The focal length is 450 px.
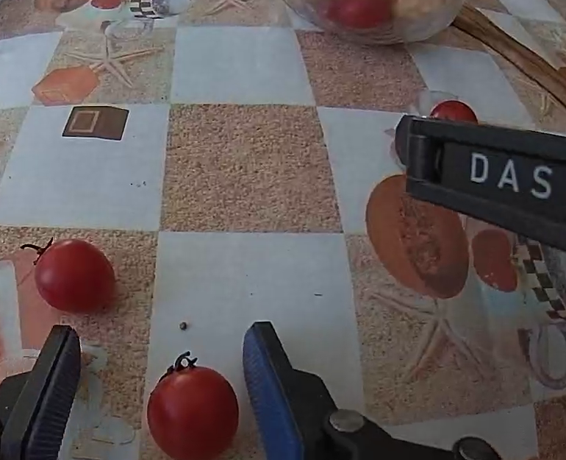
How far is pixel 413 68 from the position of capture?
0.222 meters

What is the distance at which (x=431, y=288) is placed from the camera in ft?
0.487

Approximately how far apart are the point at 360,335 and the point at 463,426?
4.5 cm

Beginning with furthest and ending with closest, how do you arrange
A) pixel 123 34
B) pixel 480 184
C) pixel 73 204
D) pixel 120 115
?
pixel 123 34
pixel 120 115
pixel 73 204
pixel 480 184

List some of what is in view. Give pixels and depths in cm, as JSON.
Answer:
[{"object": "red tomato", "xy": [193, 417], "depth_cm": 9.7}]

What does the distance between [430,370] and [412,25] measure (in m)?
0.166

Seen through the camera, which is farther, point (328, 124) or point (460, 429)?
point (328, 124)

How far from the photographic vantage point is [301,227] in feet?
0.506

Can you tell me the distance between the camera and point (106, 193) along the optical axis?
15.0 cm

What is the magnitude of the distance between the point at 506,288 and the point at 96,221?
149mm

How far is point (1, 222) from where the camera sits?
0.449ft

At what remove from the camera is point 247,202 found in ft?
0.514

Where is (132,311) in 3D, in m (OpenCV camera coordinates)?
(-0.044, 0.025, 0.128)

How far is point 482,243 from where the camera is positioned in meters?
0.163

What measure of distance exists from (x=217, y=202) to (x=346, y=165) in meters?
0.053

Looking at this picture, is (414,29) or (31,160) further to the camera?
(414,29)

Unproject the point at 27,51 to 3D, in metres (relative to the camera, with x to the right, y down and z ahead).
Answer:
(-0.128, -0.095, 0.194)

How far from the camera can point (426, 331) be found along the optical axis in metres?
0.139
